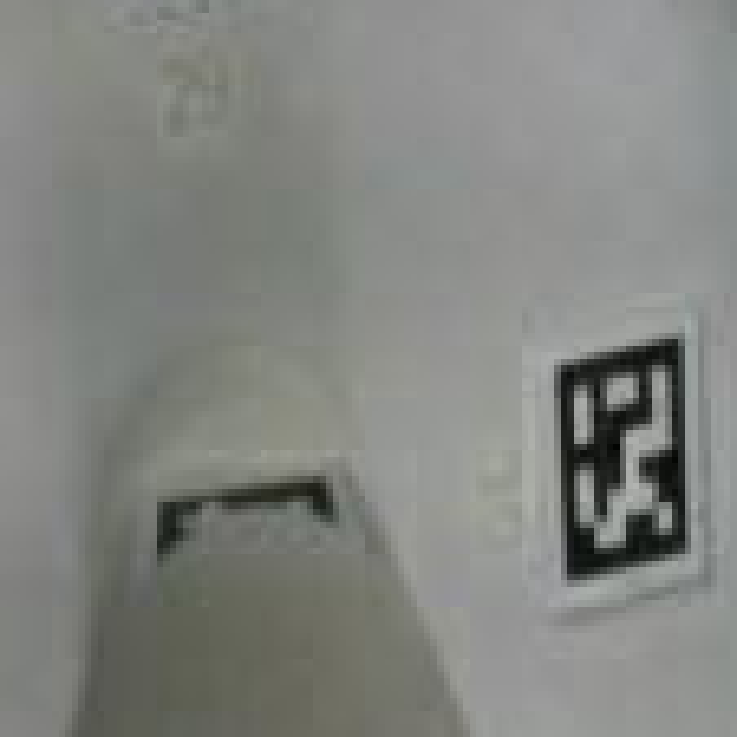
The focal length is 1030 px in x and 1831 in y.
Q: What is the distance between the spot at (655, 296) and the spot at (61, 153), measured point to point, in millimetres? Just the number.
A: 95
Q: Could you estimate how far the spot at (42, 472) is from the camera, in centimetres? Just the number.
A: 15.5
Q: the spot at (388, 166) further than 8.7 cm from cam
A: yes
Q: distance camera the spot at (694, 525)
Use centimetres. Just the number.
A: 17.7
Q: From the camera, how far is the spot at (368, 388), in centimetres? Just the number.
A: 16.4
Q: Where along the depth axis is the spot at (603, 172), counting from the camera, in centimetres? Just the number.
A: 16.8
